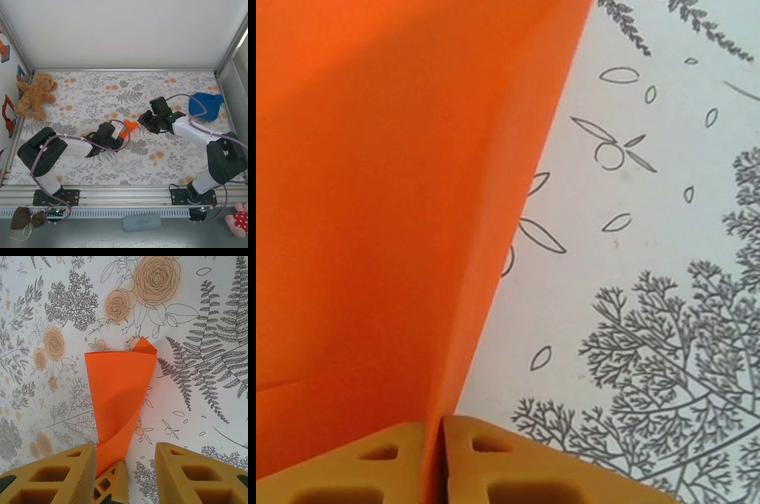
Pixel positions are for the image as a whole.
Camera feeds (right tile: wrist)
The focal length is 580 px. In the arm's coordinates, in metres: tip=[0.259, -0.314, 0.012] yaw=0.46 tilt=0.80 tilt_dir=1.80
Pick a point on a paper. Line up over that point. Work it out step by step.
Paper: pixel (371, 173)
Where the gripper would land: (428, 446)
Gap right in the picture ≈ -0.012 m
Gap up in the picture ≈ 0.048 m
Picture right, in the arm's axes = (cos(yaw), sin(yaw)) = (cos(0.46), sin(0.46)) = (0.896, 0.444)
Picture up, in the arm's axes = (-sin(yaw), cos(yaw)) = (-0.444, 0.896)
Move = gap right * picture right + gap up * picture up = -0.012 * (0.896, 0.444) + 0.048 * (-0.444, 0.896) = (-0.032, 0.038) m
Goal = tip + move = (0.259, -0.314) + (-0.032, 0.038) = (0.227, -0.276) m
Distance to move = sqrt((-0.032)^2 + 0.038^2) = 0.050 m
Lined up before the move (within 0.02 m)? 0.050 >= 0.02, so no
